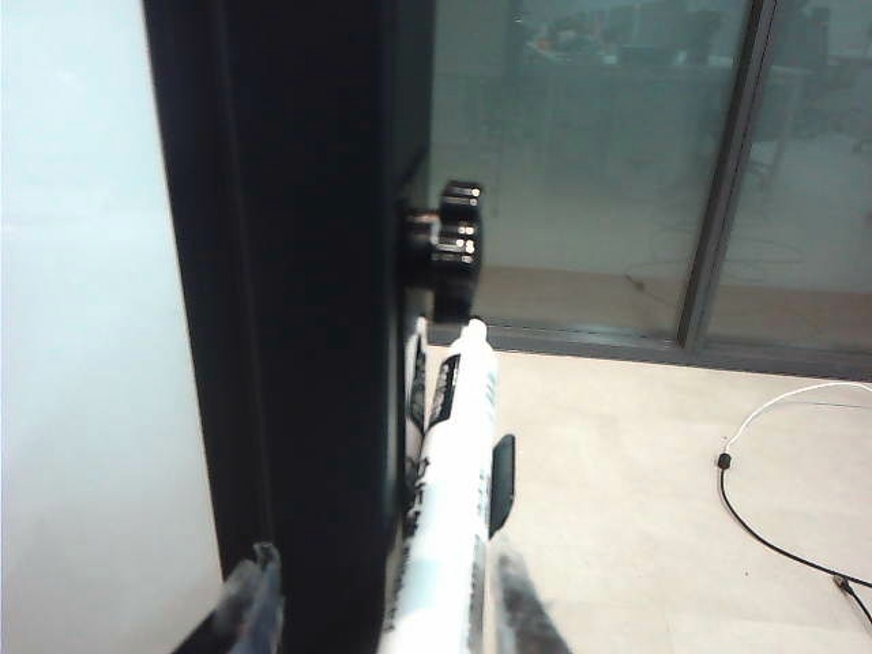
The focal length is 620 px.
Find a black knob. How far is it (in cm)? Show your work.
Location: (443, 239)
Opposite edges: (406, 252), (481, 252)
Apparent span = 481 - 406 = 75 px
Real span ≈ 1.1 cm
Distance = focal length × real span / apparent span = 620 × 1.1 / 75 = 9.1 cm
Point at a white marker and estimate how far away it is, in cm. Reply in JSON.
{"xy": [433, 613], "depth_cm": 8.6}
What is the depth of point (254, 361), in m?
0.09
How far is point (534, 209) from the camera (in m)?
1.78
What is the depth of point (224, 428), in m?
0.10
